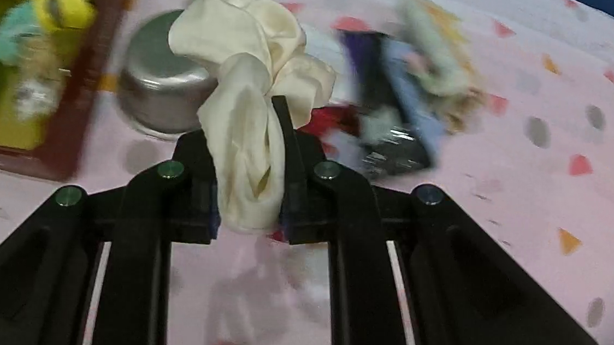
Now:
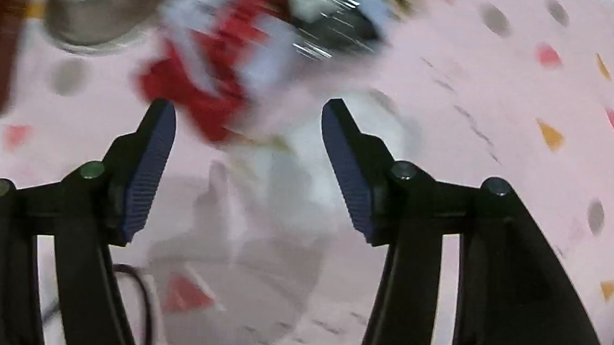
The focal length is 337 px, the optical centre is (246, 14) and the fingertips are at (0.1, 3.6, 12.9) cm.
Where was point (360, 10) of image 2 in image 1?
[420, 140]
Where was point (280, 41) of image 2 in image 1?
[345, 154]
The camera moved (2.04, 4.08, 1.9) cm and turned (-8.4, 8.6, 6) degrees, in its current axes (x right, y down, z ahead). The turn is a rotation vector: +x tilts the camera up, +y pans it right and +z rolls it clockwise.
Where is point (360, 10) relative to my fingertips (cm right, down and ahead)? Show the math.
In image 1: (420, 140)
Lens distortion: too large to triangulate
Estimated depth ~ 18.5 cm
Right of the camera ~ 6.5 cm
Down from the camera ~ -0.2 cm
Offset = (right, down, depth) - fingertips = (6.5, -0.2, 18.5) - (0.1, 3.6, 12.9) = (6.4, -3.8, 5.6) cm
Is that point where the fingertips would close? no
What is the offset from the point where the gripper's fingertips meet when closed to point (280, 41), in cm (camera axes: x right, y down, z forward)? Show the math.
In image 1: (345, 154)
Lens distortion: too large to triangulate
Estimated depth ~ 20.4 cm
Right of the camera = (x - centre x) * depth / focal length = (280 - 246) * 20.4 / 337 = 2.1 cm
Down from the camera = (y - centre y) * depth / focal length = (41 - 14) * 20.4 / 337 = 1.6 cm
Offset = (right, down, depth) - fingertips = (2.1, 1.6, 20.4) - (0.1, 3.6, 12.9) = (2.0, -2.0, 7.5) cm
Is that point where the fingertips would close? no
